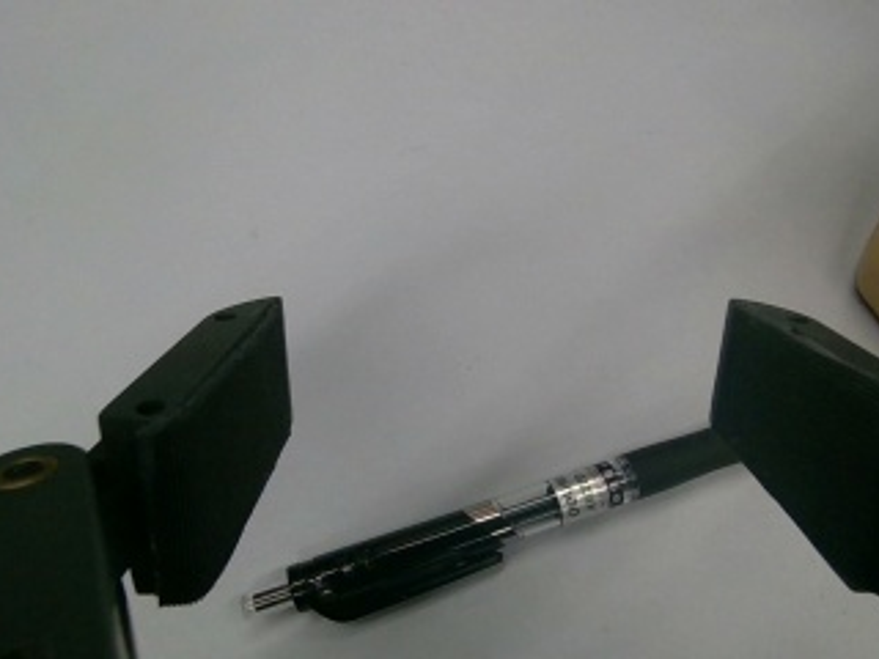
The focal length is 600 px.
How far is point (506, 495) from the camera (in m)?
0.151
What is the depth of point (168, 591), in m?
0.072
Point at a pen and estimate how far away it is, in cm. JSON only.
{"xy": [363, 577], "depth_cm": 13.7}
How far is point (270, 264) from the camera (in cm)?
18.0
